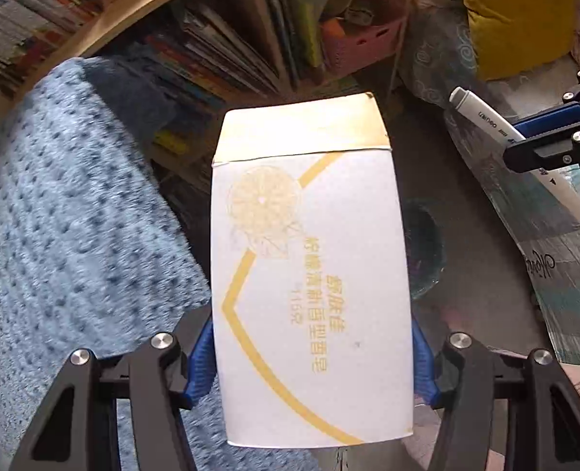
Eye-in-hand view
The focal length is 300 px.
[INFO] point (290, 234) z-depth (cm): 8.7
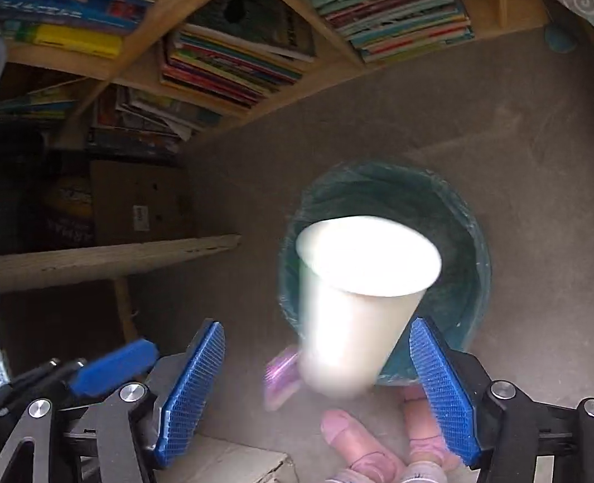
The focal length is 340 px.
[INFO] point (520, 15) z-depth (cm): 42.6
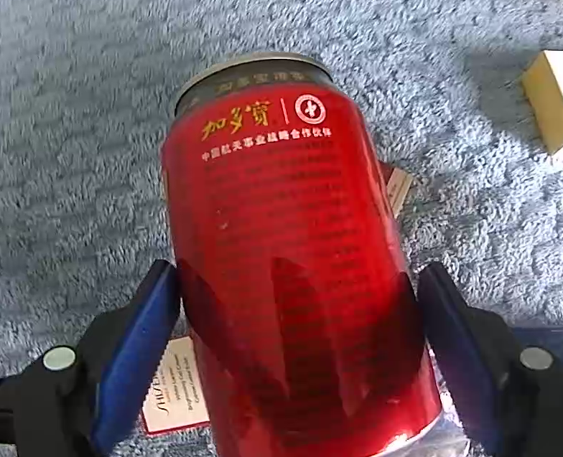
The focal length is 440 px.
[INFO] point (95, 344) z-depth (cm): 8.4
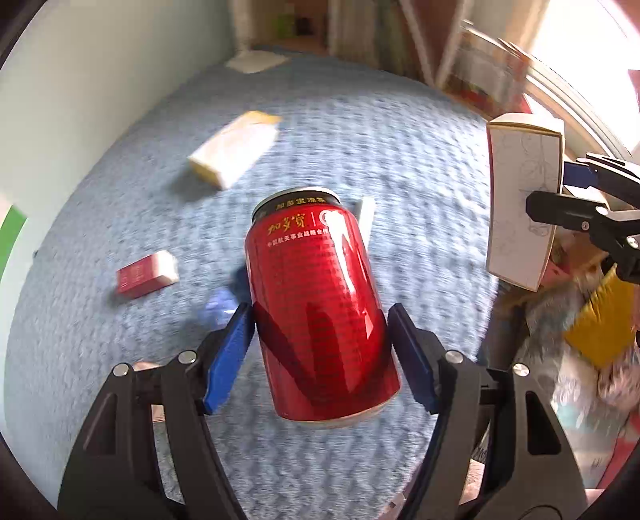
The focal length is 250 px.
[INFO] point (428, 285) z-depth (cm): 23.7
